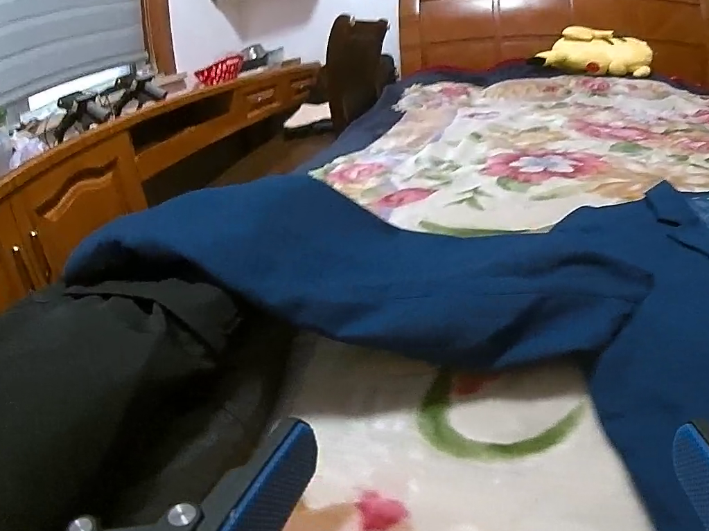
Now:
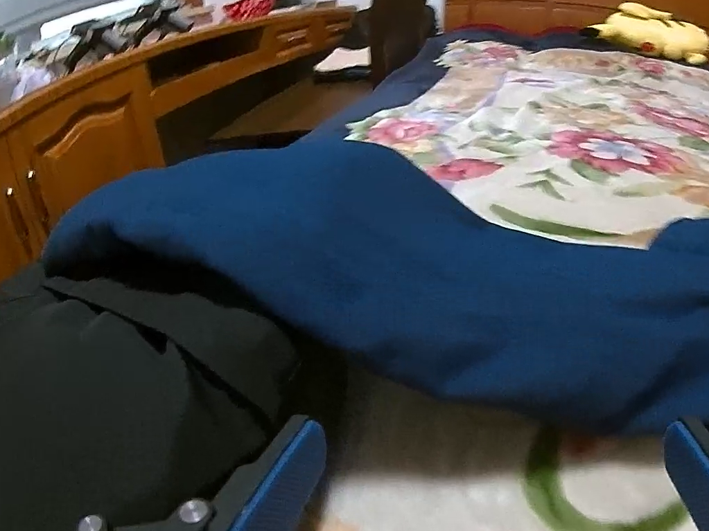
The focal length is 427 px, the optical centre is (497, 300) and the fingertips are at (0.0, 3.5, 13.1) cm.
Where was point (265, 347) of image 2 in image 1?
[217, 303]
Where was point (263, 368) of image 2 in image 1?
[214, 315]
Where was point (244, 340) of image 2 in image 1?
[204, 298]
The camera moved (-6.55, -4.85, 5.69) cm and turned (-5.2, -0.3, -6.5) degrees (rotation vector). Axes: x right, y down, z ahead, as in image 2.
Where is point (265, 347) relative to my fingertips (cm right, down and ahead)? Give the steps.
Same point in image 1: (217, 303)
Lens distortion: too large to triangulate
Depth by eye ≈ 14.2 cm
Right of the camera ≈ -8.6 cm
Down from the camera ≈ 1.8 cm
Offset = (right, down, depth) − fingertips = (-8.6, 1.8, 14.2) − (0.0, 3.5, 13.1) = (-8.6, -1.7, 1.1) cm
Between the fingers? no
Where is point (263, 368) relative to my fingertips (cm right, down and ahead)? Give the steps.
Same point in image 1: (214, 315)
Lens distortion: too large to triangulate
Depth by eye ≈ 14.0 cm
Right of the camera ≈ -8.7 cm
Down from the camera ≈ 2.5 cm
Offset = (right, down, depth) − fingertips = (-8.7, 2.5, 14.0) − (0.0, 3.5, 13.1) = (-8.7, -1.0, 0.9) cm
Between the fingers? no
